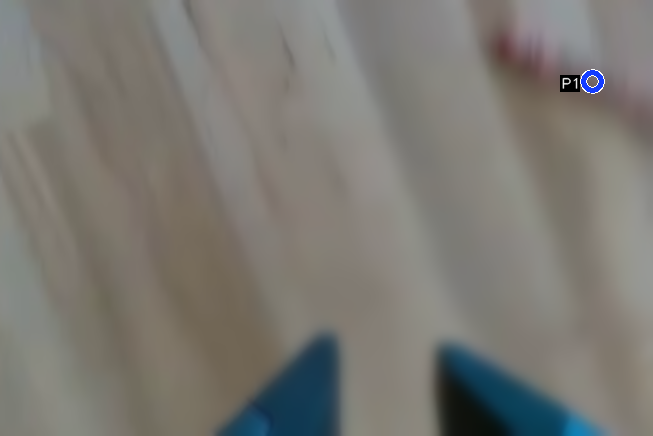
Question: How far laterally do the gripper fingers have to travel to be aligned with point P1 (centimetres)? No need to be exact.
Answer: right by 8

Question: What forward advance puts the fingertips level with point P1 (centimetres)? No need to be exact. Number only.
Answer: 12

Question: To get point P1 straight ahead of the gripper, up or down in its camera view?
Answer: up

